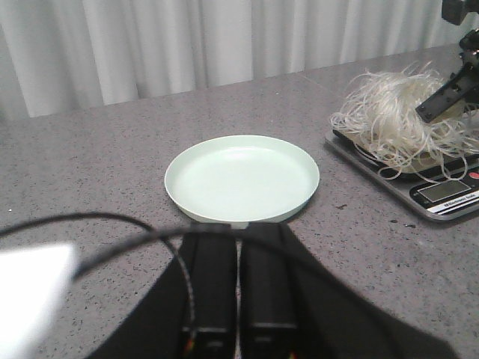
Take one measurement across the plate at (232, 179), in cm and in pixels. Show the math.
Physical size: about 18.0 cm
Opposite edges: (165, 179), (319, 179)
Size in pixels = 319 - 165 = 154 px
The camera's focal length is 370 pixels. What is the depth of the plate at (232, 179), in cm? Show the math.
Distance from the camera = focal length * physical size / size in pixels = 370 * 18.0 / 154 = 43.2 cm
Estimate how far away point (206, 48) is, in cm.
75.3
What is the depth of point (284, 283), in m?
0.09
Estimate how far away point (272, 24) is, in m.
0.77
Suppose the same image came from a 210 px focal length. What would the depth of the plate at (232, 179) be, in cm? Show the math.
Distance from the camera = focal length * physical size / size in pixels = 210 * 18.0 / 154 = 24.5 cm
